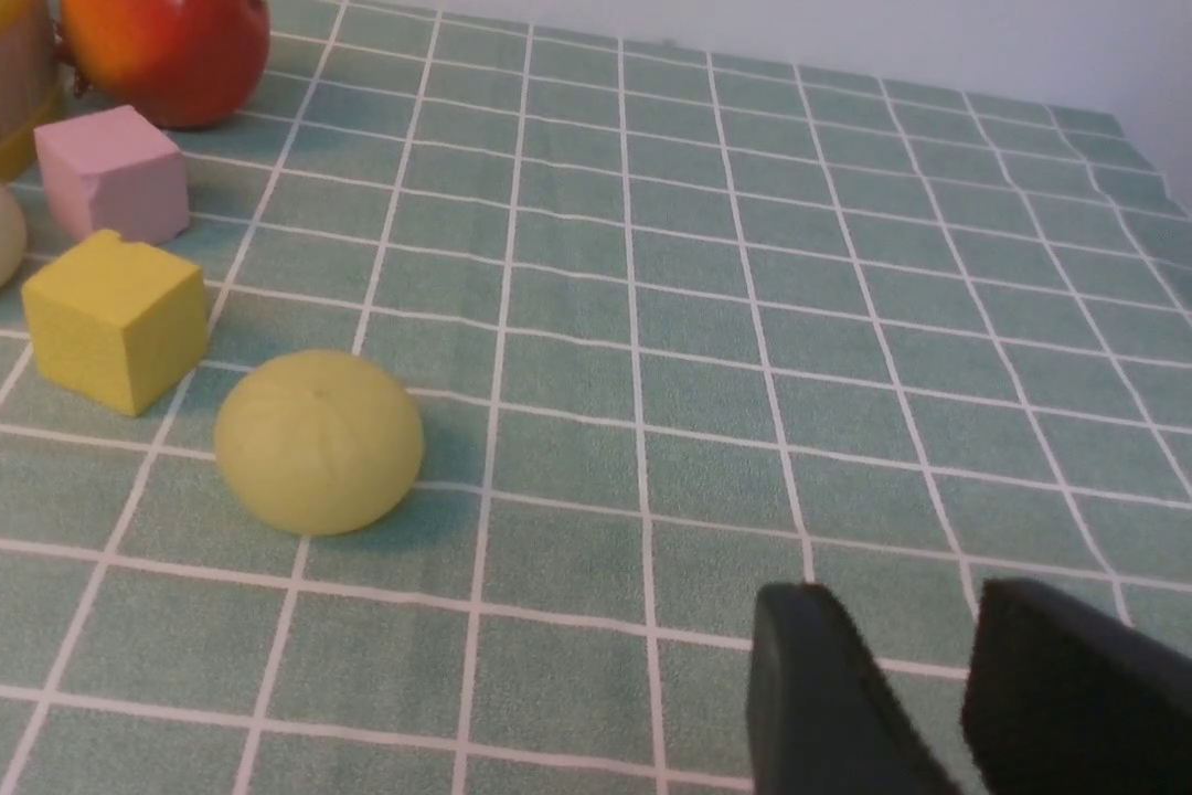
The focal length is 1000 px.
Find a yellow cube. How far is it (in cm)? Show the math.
Position in the image: (115, 299)
Edges: (28, 280), (201, 358)
Span in the image = √((201 − 28)² + (358 − 280)²) = 190 px
Actual span ≈ 5.4 cm
Distance from the camera = focal length × actual span / span in the image = 1000 × 5.4 / 190 = 28.4 cm
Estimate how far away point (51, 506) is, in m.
0.27
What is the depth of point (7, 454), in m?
0.28
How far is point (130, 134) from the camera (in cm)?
34.3
